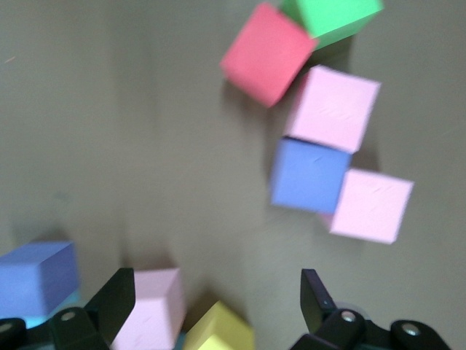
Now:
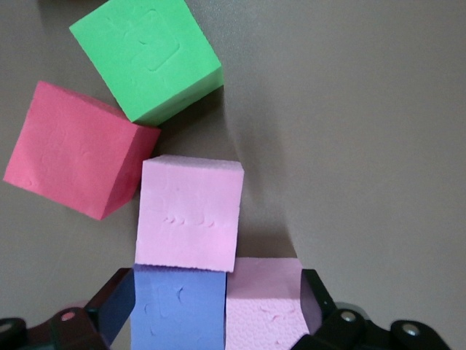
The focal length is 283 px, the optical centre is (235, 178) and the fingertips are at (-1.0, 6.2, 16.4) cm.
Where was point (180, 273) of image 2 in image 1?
[319, 148]
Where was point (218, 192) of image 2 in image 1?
[358, 96]
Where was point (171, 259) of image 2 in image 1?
[319, 135]
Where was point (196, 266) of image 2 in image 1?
[333, 144]
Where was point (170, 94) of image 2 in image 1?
[348, 21]
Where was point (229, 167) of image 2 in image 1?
[366, 81]
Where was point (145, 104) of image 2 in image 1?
[330, 25]
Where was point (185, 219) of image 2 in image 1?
[333, 110]
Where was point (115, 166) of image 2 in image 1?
[294, 65]
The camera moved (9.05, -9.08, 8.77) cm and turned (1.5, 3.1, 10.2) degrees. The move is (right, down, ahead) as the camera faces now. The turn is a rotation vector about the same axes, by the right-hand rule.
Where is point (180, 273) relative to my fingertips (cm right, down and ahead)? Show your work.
In image 1: (319, 148)
Lens distortion: small
With the camera's turn undone = (319, 148) rotated by (-1.5, -3.1, -10.2) degrees = (297, 143)
Shift in y = 143 - 273 = -130 px
Pixels from centre = 143 - 178 = -35 px
Depth = (focal length * move down - pixels from centre * move ahead) / shift = (283 * (-9.08) - (-35) * 8.77) / (-130) = (-2569.64 - (-306.95)) / (-130) = -2262.69 / (-130) = 17.4 cm
Right of the camera = (x - centre x) * depth / focal length = (180 - 235) * 17.4 / 283 = -3.4 cm
Down from the camera = (y - centre y) * depth / focal length = (273 - 178) * 17.4 / 283 = 5.8 cm
Offset = (right, down, depth) - fingertips = (-3.4, 5.8, 17.4) - (-1.0, 6.2, 16.4) = (-2.4, -0.4, 1.0) cm
Between the fingers? maybe
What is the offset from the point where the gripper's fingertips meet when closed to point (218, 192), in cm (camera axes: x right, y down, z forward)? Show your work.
In image 1: (358, 96)
Lens distortion: small
With the camera's turn undone = (358, 96) rotated by (-1.5, -3.1, -10.2) degrees = (324, 87)
Shift in x = 324 - 218 = 106 px
Pixels from centre = 324 - 235 = 89 px
Depth = (focal length * move right - pixels from centre * move ahead) / shift = (283 * 9.05 - 89 * 8.77) / 106 = (2561.15 - 780.53) / 106 = 1780.62 / 106 = 16.8 cm
Right of the camera = (x - centre x) * depth / focal length = (218 - 235) * 16.8 / 283 = -1.0 cm
Down from the camera = (y - centre y) * depth / focal length = (192 - 178) * 16.8 / 283 = 0.8 cm
Offset = (right, down, depth) - fingertips = (-1.0, 0.8, 16.8) - (-1.0, 6.2, 16.4) = (0.0, -5.4, 0.4) cm
Between the fingers? no
